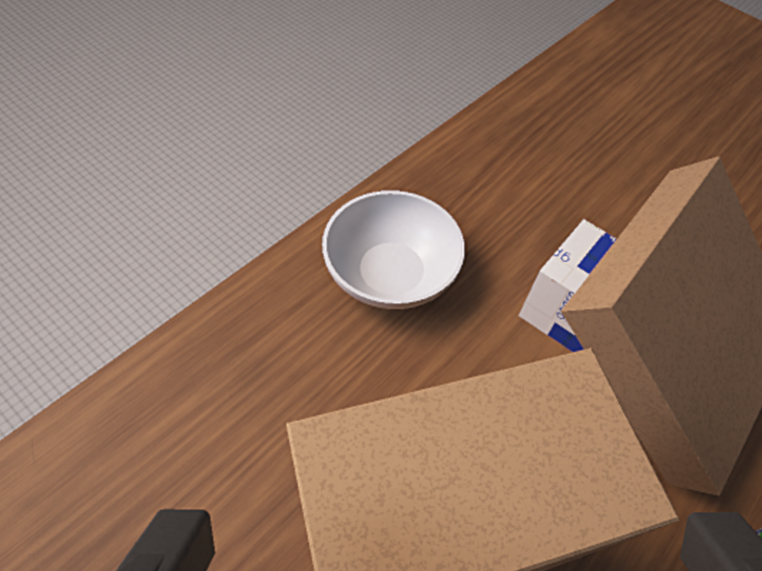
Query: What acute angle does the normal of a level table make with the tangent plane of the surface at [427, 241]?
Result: Approximately 53 deg
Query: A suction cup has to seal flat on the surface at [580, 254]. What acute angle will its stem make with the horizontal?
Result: Approximately 90 deg
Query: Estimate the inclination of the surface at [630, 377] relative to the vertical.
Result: Approximately 0 deg
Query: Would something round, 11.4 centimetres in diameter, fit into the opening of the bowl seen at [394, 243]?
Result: No
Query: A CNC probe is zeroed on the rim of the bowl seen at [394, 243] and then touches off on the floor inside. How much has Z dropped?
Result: Approximately 2.5 centimetres
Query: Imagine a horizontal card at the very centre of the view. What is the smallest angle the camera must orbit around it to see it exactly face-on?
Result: Approximately 34 deg
